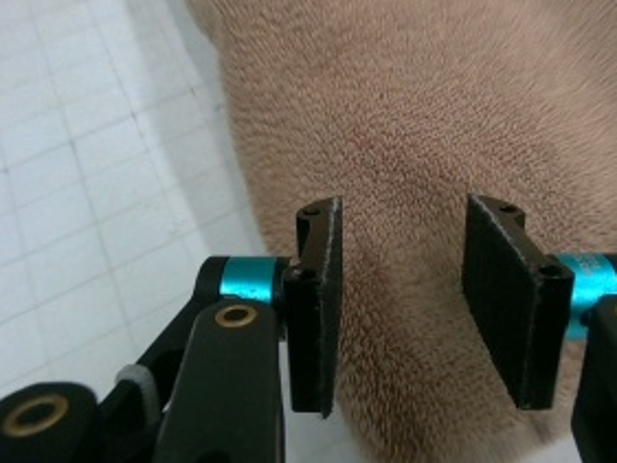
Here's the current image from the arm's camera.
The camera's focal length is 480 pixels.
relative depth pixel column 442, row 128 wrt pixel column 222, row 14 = -32 millimetres.
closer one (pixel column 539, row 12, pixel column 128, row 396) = Pixel column 128, row 396.
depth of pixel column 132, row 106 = 185 millimetres.
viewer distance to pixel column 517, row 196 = 136 millimetres.
